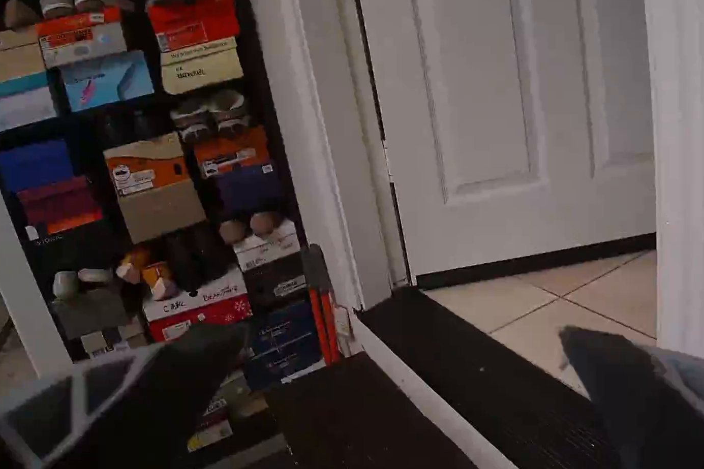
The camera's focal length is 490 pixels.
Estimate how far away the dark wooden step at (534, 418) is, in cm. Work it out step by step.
True size ≈ 14.8 cm
Edge pixels: (504, 454), (564, 385)
Size in pixels = sqrt((564 - 504)^2 + (454 - 385)^2) = 91 px
Distance = focal length * true size / size in pixels = 490 * 14.8 / 91 = 79.7 cm
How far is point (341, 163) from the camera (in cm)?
110.2
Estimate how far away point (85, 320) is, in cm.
122.0
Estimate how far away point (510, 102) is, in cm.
107.0
